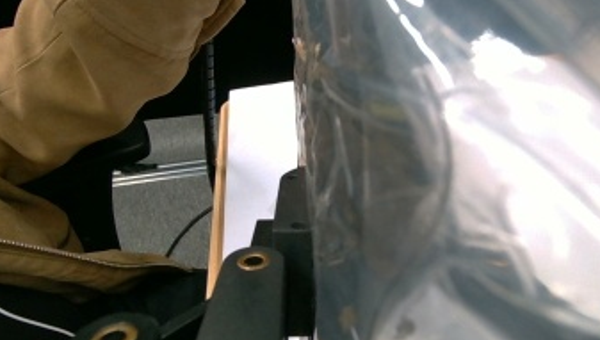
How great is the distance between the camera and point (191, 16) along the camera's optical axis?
0.712 feet

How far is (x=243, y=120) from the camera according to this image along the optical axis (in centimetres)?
47.8

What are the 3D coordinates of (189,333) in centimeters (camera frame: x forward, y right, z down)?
(7.0, -2.0, 2.9)

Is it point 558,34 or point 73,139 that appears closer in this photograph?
point 558,34

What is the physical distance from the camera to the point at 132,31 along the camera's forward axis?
215 millimetres

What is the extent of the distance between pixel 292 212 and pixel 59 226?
42.5cm

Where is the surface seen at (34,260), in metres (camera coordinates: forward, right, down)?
(0.294, -0.198, 0.068)

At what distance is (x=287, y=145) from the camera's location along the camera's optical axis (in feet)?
1.412

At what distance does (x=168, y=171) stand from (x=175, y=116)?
255mm

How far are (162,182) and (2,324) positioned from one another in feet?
3.967

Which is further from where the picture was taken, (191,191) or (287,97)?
(191,191)

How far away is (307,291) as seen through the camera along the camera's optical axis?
0.265 feet

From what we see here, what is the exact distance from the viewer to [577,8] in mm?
246

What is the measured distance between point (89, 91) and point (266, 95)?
10.92 inches

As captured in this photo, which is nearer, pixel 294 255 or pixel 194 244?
pixel 294 255

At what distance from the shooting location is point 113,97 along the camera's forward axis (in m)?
0.257

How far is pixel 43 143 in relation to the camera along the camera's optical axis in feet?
1.008

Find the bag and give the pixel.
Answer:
(490, 178)
